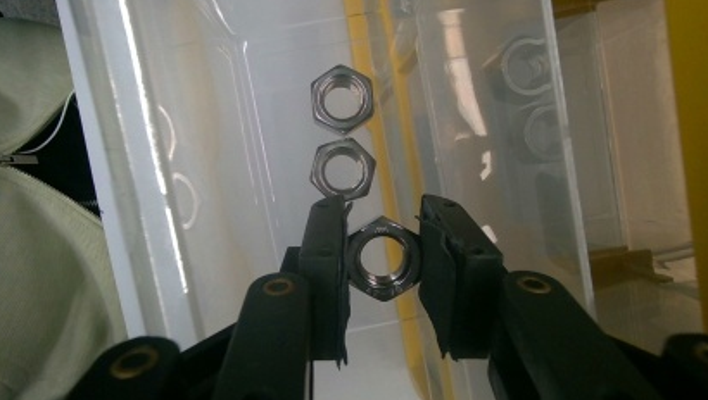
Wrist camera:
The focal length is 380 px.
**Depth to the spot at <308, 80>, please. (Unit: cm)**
34.6cm

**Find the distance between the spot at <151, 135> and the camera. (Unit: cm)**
33.5cm

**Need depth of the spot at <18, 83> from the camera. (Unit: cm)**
36.9cm

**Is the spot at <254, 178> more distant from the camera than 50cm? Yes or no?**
no

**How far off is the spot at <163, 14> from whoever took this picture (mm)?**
332mm

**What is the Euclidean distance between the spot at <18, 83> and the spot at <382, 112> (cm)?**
36.5cm

